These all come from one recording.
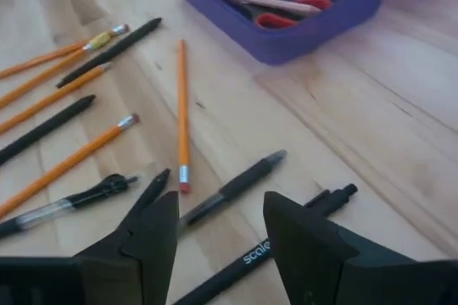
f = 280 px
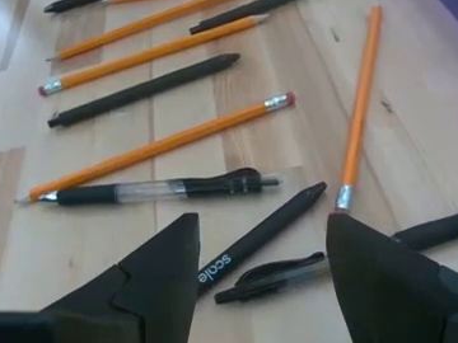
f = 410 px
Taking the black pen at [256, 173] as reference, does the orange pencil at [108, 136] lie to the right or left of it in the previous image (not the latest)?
Left.
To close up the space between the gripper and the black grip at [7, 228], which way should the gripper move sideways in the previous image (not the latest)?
Left.
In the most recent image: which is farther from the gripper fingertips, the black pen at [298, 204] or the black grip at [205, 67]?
The black grip.
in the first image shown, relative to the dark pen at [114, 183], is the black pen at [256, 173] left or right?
Right.
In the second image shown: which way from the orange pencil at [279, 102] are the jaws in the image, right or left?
Left.
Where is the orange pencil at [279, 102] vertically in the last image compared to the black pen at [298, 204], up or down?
Up.
